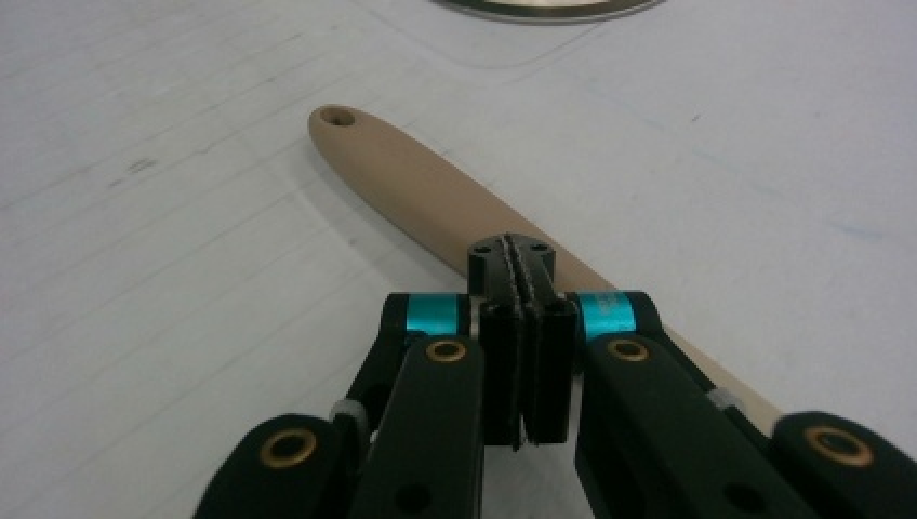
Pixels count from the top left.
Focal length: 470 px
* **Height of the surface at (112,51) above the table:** 0.0 inches
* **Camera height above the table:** 4.1 inches
